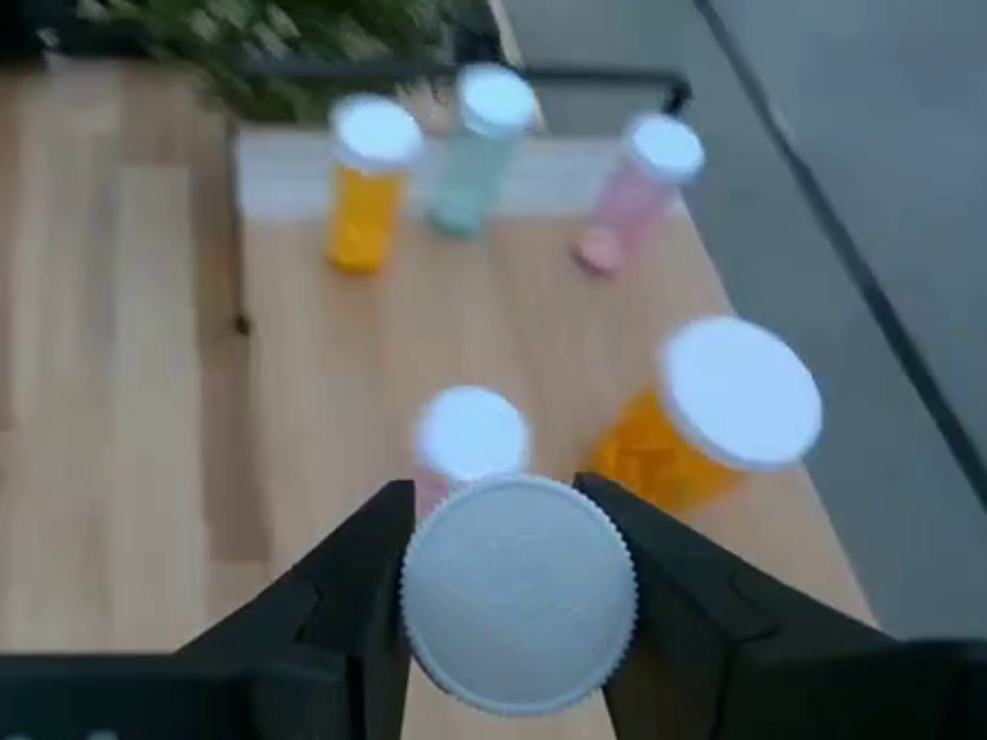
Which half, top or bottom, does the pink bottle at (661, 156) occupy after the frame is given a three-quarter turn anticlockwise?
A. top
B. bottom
B
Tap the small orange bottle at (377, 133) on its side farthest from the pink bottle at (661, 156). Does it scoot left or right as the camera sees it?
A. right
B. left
A
